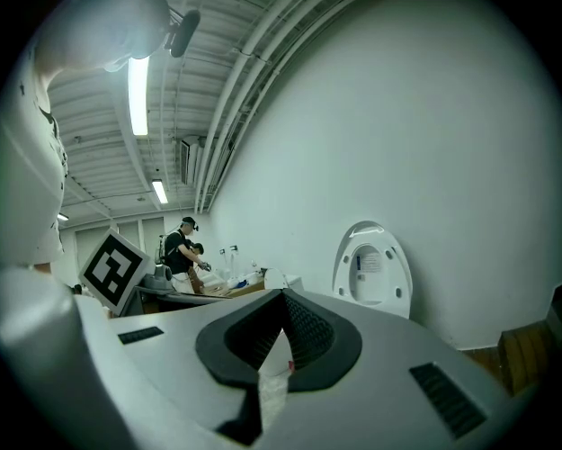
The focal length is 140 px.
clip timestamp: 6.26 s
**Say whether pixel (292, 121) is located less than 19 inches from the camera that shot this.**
no

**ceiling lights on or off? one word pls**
On

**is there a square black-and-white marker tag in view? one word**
Yes

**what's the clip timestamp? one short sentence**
The clip timestamp is 6.26 s.

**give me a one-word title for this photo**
Workshop

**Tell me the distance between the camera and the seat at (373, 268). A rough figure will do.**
25 inches

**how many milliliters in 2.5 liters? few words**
2500 milliliters

